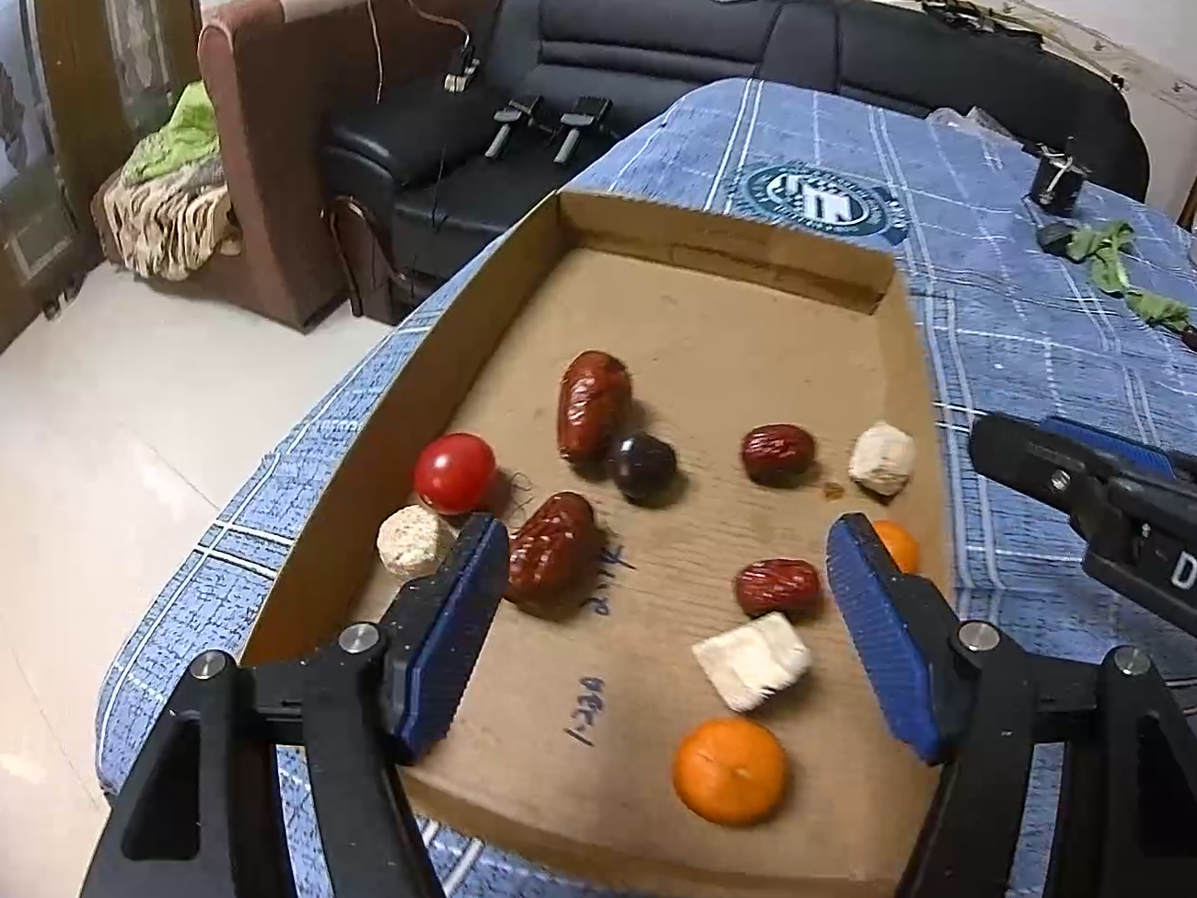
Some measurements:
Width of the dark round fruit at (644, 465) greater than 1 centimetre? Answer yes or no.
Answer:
yes
